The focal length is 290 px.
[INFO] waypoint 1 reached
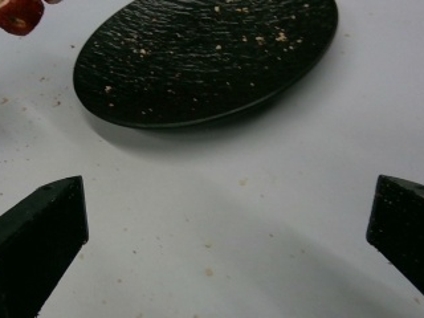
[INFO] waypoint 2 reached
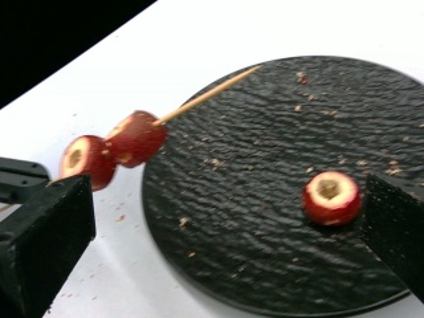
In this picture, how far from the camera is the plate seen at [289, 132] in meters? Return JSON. {"answer_m": 0.223}
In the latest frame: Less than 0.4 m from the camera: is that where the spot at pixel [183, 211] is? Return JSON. {"answer": true}
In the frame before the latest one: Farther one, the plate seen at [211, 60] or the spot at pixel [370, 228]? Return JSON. {"answer": "plate seen at [211, 60]"}
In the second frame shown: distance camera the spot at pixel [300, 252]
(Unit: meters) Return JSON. {"answer_m": 0.163}
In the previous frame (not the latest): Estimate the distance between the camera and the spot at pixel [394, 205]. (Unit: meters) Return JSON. {"answer_m": 0.078}
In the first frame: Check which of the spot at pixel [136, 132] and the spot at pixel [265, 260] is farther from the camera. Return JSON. {"answer": "spot at pixel [136, 132]"}
